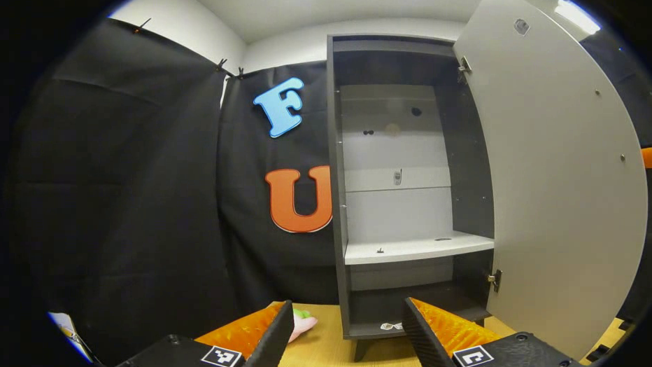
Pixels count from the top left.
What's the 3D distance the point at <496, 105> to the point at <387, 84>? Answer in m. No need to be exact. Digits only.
0.44
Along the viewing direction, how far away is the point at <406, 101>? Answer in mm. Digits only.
709
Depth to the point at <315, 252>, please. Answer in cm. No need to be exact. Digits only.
85
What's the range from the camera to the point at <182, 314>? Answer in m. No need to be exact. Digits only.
0.61
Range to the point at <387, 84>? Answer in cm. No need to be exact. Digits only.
71
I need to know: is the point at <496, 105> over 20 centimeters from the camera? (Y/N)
Y
